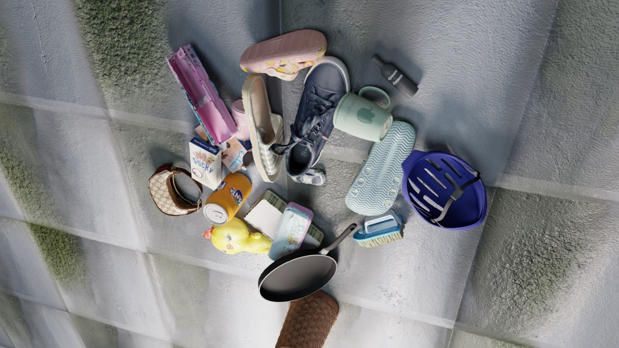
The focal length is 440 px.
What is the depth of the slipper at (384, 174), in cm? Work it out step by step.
Edge pixels: (409, 123), (362, 215)
Real span across the line of sight ≈ 23.5 cm
Span in the image = sqrt((409 - 362)^2 + (215 - 123)^2) = 103 px
Depth = focal length * real span / span in the image = 440 * 23.5 / 103 = 100.4 cm
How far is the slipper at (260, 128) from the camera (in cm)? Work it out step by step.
Edge pixels: (255, 73), (275, 181)
Real span across the line of sight ≈ 25.1 cm
Span in the image = sqrt((275 - 255)^2 + (181 - 73)^2) = 110 px
Depth = focal length * real span / span in the image = 440 * 25.1 / 110 = 100.4 cm
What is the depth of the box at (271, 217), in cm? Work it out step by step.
Edge pixels: (258, 199), (318, 246)
Real span across the line of sight ≈ 21.0 cm
Span in the image = sqrt((318 - 258)^2 + (246 - 199)^2) = 76 px
Depth = focal length * real span / span in the image = 440 * 21.0 / 76 = 121.6 cm
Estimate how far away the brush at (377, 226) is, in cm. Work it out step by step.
Edge pixels: (352, 237), (403, 222)
Real span across the line of sight ≈ 13.2 cm
Span in the image = sqrt((403 - 352)^2 + (237 - 222)^2) = 53 px
Depth = focal length * real span / span in the image = 440 * 13.2 / 53 = 109.6 cm
